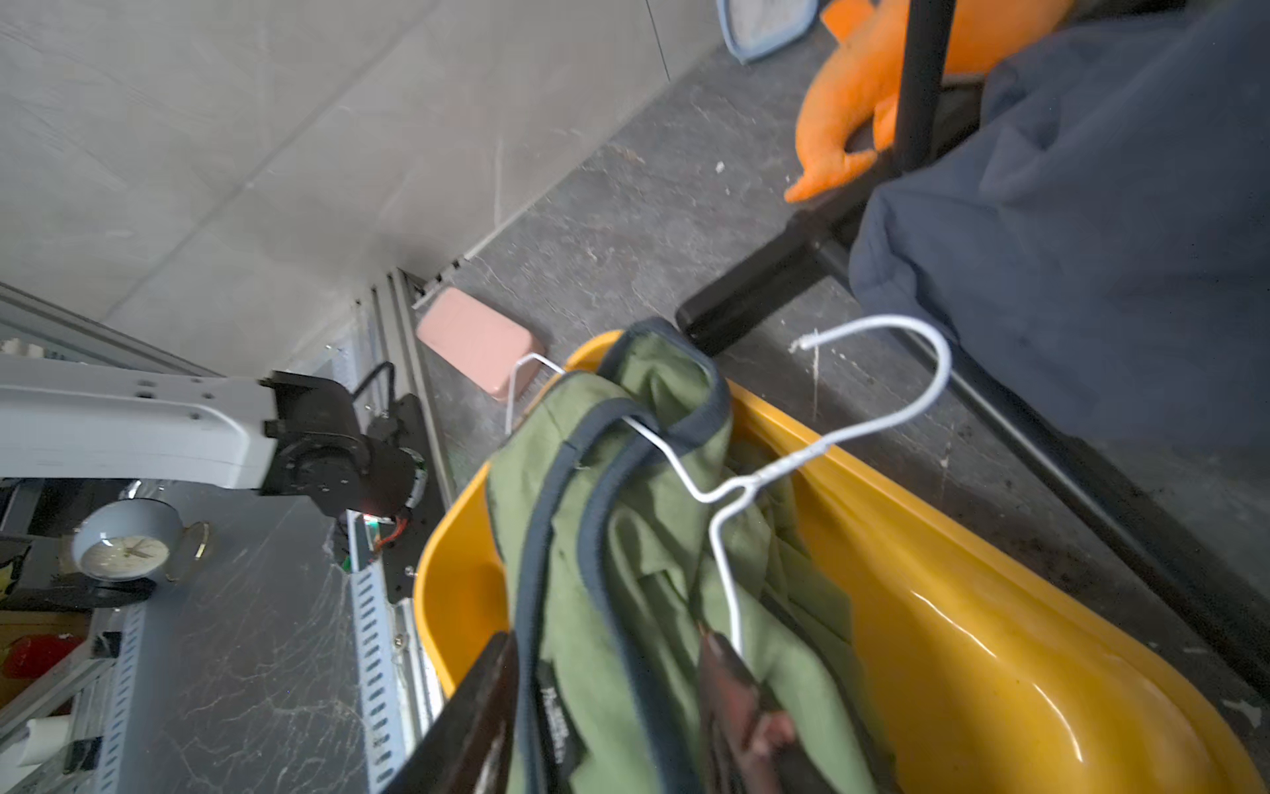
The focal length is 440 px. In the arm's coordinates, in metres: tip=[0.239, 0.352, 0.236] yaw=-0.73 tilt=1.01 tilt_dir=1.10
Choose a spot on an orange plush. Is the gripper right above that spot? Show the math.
Orange plush: at (853, 92)
Spot straight below the gripper: (750, 653)
Offset right in the picture ≈ 0.135 m
Offset up in the picture ≈ 0.360 m
Picture right, in the arm's axes = (cos(yaw), sin(yaw)) = (cos(-0.73), sin(-0.73)) = (0.745, -0.667)
Picture up, in the arm's axes = (-sin(yaw), cos(yaw)) = (0.667, 0.745)
Move = offset right × picture right + offset up × picture up = 0.135 × (0.745, -0.667) + 0.360 × (0.667, 0.745) = (0.341, 0.178) m
Goal = tip + move = (0.239, 0.352) + (0.341, 0.178) = (0.580, 0.530) m
Length of the move = √(0.341² + 0.178²) = 0.385 m
Lined up (within 0.02 m)? 0.385 ≥ 0.02, so no
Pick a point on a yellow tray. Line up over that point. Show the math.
Yellow tray: at (1020, 696)
Spot straight below the gripper: (750, 653)
Offset right in the picture ≈ 0.126 m
Offset up in the picture ≈ -0.016 m
Picture right, in the arm's axes = (cos(yaw), sin(yaw)) = (cos(-0.73), sin(-0.73)) = (0.745, -0.667)
Picture up, in the arm's axes = (-sin(yaw), cos(yaw)) = (0.667, 0.745)
Move = offset right × picture right + offset up × picture up = 0.126 × (0.745, -0.667) + (-0.016) × (0.667, 0.745) = (0.083, -0.096) m
Goal = tip + move = (0.239, 0.352) + (0.083, -0.096) = (0.322, 0.256) m
Length of the move = √(0.083² + (-0.096)²) = 0.127 m
Already lined up (within 0.02 m)? 0.127 ≥ 0.02, so no
